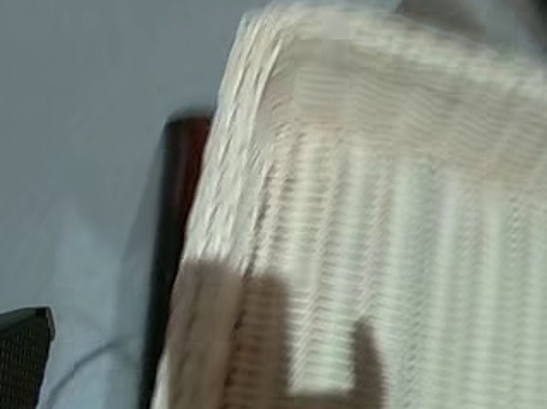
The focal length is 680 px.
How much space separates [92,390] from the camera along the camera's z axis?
28.5cm

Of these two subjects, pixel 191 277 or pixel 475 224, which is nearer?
pixel 191 277

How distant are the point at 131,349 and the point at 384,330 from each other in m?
0.115

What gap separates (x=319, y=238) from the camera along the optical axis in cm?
31.1

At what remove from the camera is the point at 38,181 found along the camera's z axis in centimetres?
31.0

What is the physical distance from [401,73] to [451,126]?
0.038m

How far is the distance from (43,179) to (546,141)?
23.5 cm

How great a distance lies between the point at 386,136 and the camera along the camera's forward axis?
12.75 inches

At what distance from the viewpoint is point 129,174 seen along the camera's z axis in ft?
1.036

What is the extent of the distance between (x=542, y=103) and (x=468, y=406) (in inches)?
5.64

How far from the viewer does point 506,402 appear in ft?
1.040

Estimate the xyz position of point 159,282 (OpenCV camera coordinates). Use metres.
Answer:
(-0.050, 0.035, 0.295)

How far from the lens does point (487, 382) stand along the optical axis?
1.041 feet

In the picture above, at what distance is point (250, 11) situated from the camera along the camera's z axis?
0.351 meters

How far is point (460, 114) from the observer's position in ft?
1.039

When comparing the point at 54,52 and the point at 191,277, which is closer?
the point at 191,277

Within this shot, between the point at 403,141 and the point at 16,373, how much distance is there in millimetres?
256

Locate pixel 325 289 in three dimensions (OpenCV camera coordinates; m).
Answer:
(0.024, 0.039, 0.306)

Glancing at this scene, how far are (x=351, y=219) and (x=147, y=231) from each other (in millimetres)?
95

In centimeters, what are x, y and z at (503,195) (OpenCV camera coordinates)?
(11.4, -0.4, 33.9)
